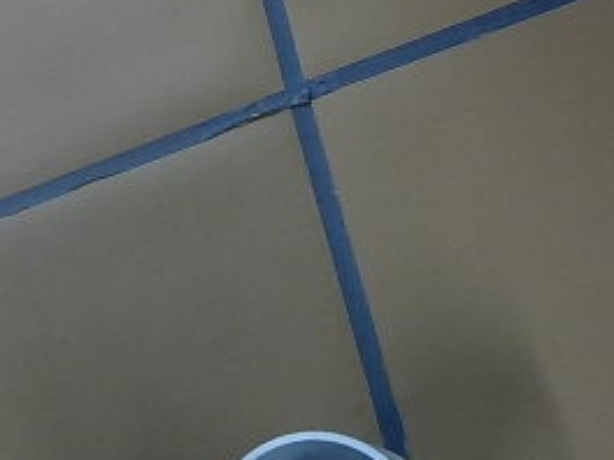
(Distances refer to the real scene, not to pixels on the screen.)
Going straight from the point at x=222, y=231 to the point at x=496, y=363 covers 13.9 centimeters.
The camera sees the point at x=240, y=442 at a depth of 47.9 centimeters.
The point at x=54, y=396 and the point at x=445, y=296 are 18.9 centimeters apart.
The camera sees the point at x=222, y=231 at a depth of 50.0 centimeters.
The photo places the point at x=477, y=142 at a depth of 47.3 centimeters.
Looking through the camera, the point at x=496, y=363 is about 45.3 centimeters away.
